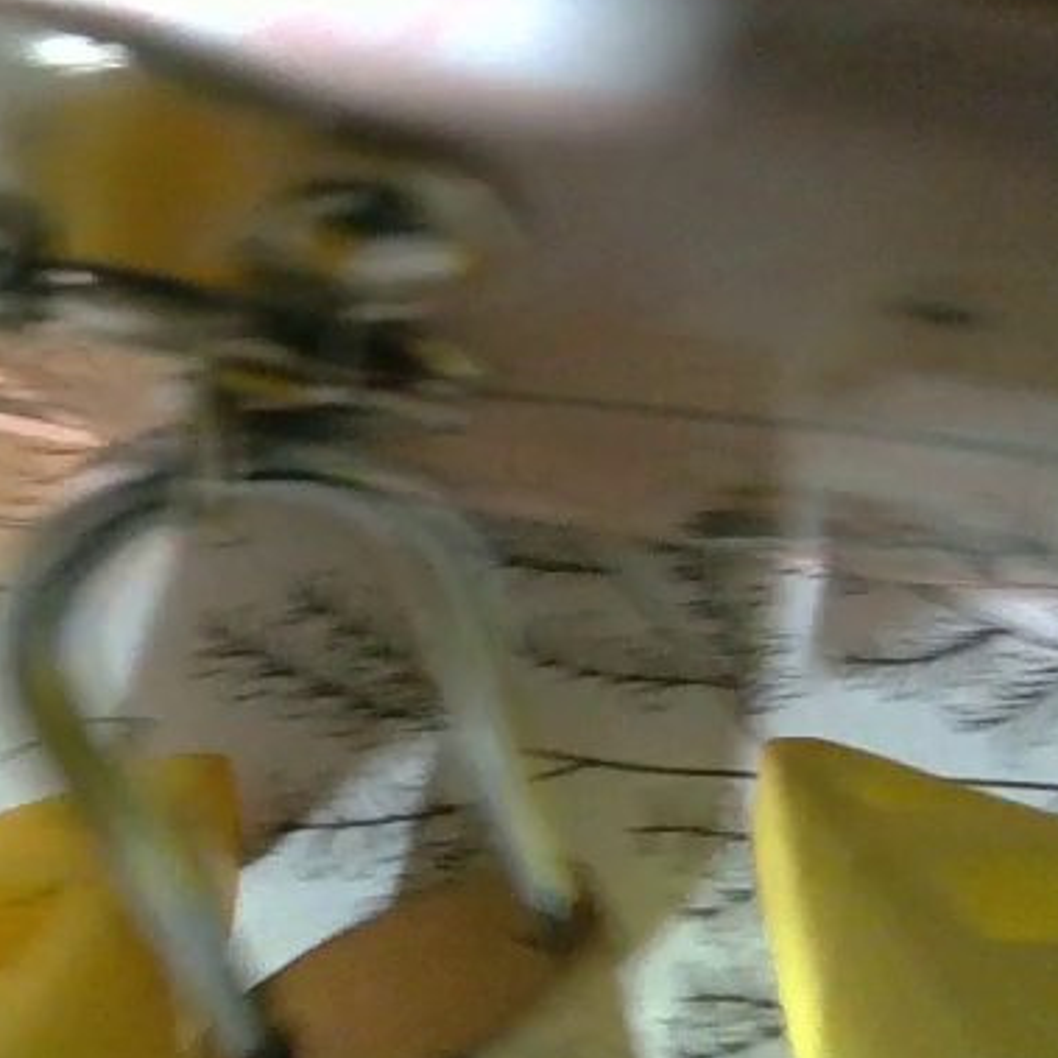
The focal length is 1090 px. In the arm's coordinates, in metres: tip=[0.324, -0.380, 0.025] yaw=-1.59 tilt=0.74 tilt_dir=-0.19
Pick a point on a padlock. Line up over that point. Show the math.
Padlock: at (411, 995)
Spot straight below the gripper: (490, 798)
Gap right in the image: about -0.007 m
Gap up in the image: about -0.016 m
Image right, in the arm's axes = (cos(yaw), sin(yaw)) = (cos(-1.59), sin(-1.59)) = (-0.019, -1.000)
Image up, in the arm's axes = (-sin(yaw), cos(yaw)) = (1.000, -0.019)
Move = gap right * image right + gap up * image up = -0.007 * (-0.019, -1.000) + (-0.016) * (1.000, -0.019) = (-0.016, 0.007) m
Goal = tip + move = (0.324, -0.380) + (-0.016, 0.007) = (0.308, -0.373) m
Distance to move = sqrt((-0.016)^2 + 0.007^2) = 0.017 m
Lined up to begin with (within 0.02 m)? 0.017 < 0.02, so yes
